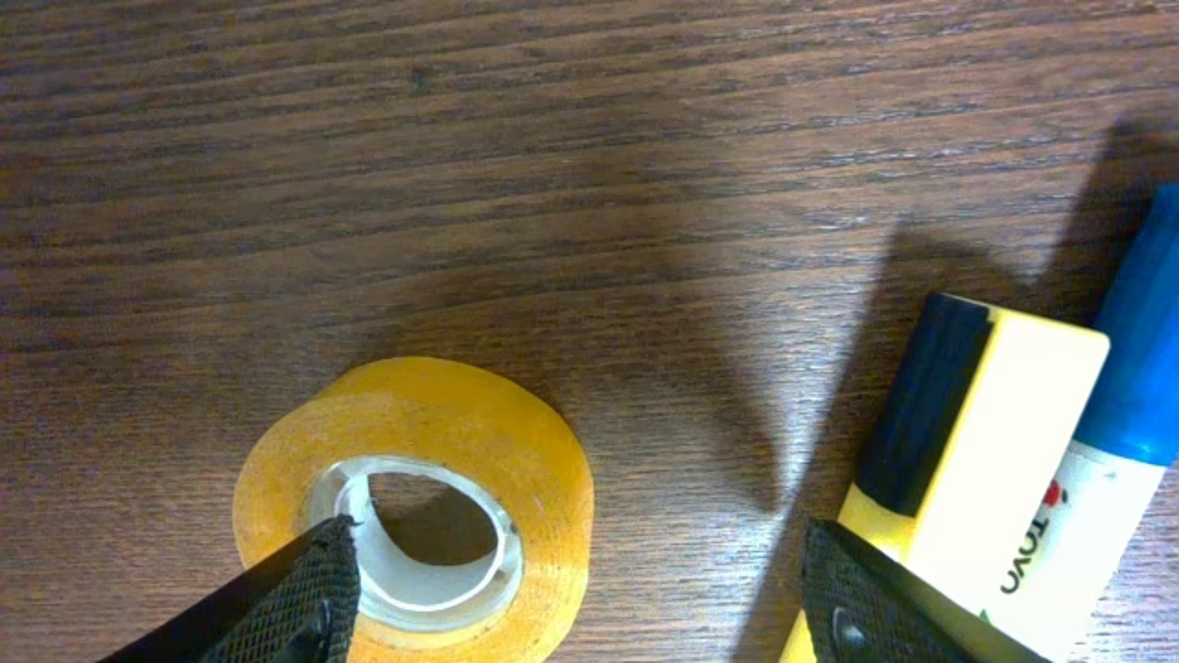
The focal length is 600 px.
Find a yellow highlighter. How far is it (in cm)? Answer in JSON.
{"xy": [1001, 367], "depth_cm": 8.1}
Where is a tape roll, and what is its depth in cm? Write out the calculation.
Pixel: (424, 417)
Opposite edges: (234, 510), (592, 510)
Span in the image = 592 - 234 = 358 px
Actual span: about 5.8 cm
Distance = focal length * actual span / span in the image = 600 * 5.8 / 358 = 9.7 cm
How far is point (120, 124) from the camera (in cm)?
9.7
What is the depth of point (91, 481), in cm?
11.4
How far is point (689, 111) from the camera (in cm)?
9.1
